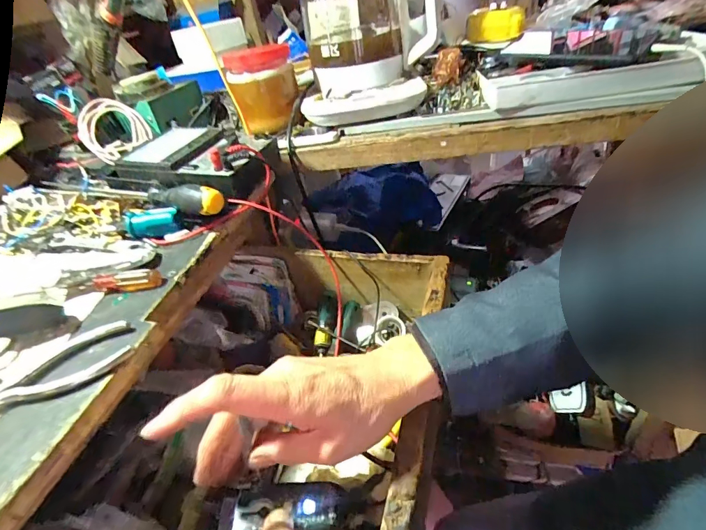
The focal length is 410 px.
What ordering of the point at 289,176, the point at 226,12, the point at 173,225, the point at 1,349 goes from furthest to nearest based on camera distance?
the point at 226,12, the point at 289,176, the point at 173,225, the point at 1,349

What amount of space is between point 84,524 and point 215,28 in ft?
2.42

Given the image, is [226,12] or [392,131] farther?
[226,12]

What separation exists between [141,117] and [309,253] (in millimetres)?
333

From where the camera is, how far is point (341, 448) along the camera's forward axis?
0.27 metres

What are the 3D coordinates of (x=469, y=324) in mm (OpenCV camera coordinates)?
(88, 45, 307)

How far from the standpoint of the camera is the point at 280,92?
57.1 cm

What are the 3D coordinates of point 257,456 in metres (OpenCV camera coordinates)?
(-0.067, 0.134, 0.286)

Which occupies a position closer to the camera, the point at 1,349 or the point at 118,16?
the point at 1,349

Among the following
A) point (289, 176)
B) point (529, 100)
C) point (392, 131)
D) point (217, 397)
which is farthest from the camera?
point (289, 176)

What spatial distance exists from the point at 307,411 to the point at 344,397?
2.7cm

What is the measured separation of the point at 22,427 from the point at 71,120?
0.47 meters

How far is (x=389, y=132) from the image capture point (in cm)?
51.3

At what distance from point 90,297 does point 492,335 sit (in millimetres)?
341

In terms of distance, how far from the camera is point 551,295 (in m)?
0.31

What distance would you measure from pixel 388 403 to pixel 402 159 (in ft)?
1.09

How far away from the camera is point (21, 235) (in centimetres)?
44.6

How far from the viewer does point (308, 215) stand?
0.61 metres

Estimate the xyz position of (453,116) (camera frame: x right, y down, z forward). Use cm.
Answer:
(12.3, -18.3, 50.2)

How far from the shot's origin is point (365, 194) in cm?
81.8

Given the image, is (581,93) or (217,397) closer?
(217,397)

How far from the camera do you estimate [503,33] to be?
57.0 centimetres

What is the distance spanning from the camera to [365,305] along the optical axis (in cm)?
52.2
